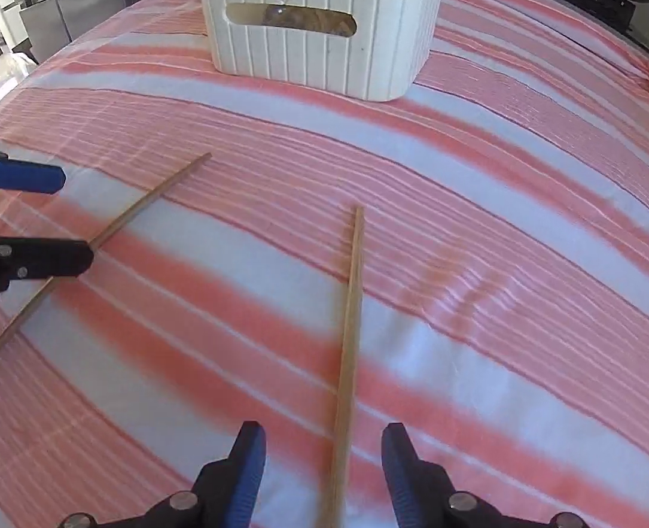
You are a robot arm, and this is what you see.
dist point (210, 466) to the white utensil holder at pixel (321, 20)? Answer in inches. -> 9.6 inches
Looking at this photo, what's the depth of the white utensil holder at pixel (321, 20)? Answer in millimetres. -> 200 millimetres
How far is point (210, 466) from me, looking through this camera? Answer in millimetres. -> 83 millimetres
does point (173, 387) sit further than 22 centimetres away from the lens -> no
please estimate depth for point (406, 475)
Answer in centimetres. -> 8.1 centimetres
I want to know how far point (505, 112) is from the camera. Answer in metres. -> 0.247 metres
